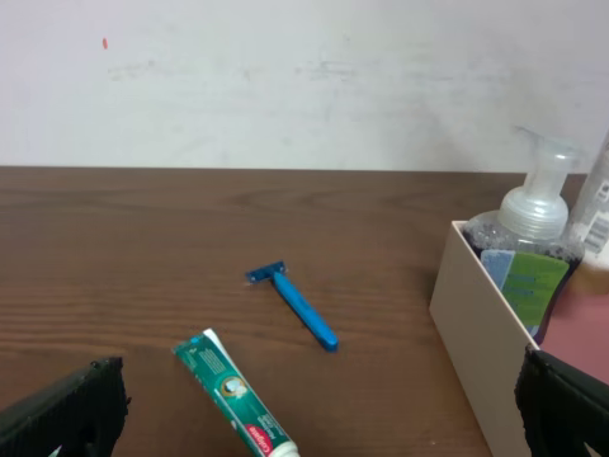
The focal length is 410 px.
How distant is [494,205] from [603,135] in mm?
243

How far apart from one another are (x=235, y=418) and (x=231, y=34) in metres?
0.449

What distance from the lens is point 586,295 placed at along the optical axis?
1.163 feet

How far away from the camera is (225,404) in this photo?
262mm

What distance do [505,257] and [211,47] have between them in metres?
0.432

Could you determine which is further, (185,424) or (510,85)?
(510,85)

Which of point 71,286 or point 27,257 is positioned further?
point 27,257

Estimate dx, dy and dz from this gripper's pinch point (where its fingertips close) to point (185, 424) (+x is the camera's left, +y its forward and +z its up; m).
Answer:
(0.078, 0.171, -0.093)

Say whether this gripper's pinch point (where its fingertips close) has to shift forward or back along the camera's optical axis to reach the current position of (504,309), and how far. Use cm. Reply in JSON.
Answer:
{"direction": "forward", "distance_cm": 14.2}

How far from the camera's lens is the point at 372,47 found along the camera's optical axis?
1.753 ft

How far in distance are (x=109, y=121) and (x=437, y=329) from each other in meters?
0.497

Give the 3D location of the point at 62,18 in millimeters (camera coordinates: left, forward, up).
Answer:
(292, 499, 254)

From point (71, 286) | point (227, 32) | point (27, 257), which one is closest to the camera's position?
point (71, 286)

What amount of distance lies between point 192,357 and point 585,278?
298 millimetres

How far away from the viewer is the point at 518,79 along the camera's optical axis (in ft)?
1.858

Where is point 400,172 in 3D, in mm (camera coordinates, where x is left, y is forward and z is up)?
(-147, 628, 86)

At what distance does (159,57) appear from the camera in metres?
0.528

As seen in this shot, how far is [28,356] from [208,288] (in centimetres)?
14.4

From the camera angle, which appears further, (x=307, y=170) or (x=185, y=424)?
(x=307, y=170)

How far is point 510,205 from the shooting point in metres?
0.279

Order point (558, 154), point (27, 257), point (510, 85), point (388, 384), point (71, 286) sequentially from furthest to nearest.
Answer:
1. point (510, 85)
2. point (27, 257)
3. point (71, 286)
4. point (388, 384)
5. point (558, 154)

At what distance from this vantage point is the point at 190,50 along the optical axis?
52.5 cm

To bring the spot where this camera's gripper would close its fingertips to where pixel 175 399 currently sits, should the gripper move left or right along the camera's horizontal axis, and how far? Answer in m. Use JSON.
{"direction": "left", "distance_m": 0.089}

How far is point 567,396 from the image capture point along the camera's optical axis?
0.227 feet

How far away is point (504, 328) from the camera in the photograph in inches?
9.38

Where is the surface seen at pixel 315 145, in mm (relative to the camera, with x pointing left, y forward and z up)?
(-16, 603, 121)

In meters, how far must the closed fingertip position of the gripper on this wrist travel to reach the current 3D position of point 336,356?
0.235
